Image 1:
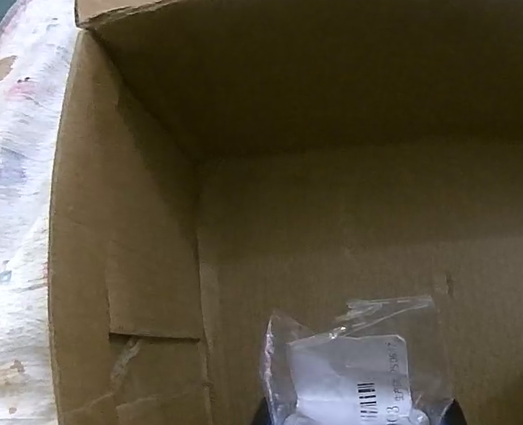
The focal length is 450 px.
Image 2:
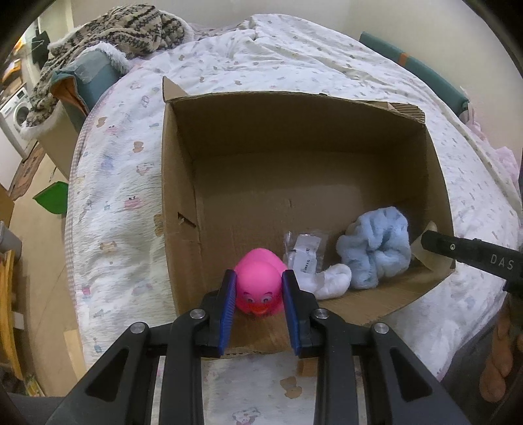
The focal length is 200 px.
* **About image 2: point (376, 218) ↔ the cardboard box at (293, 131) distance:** 12.8 cm
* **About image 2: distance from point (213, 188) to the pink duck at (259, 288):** 14.4 cm
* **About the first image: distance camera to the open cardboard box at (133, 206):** 13.5 cm
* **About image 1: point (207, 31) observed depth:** 11.8 cm
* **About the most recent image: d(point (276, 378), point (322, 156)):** 26.9 cm
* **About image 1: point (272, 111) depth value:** 16.4 cm
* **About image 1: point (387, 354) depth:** 10.3 cm
